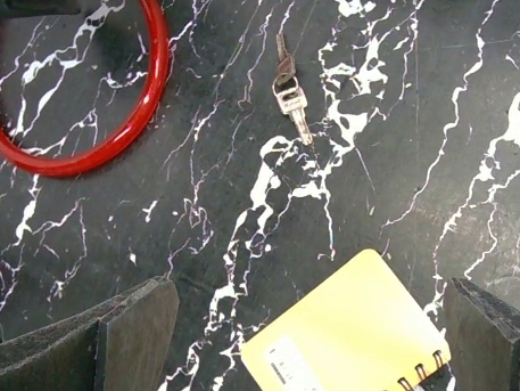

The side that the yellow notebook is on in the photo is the right.
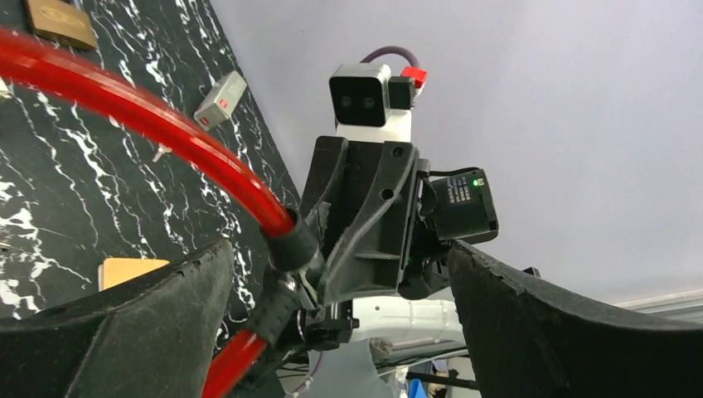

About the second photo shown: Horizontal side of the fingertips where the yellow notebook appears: left
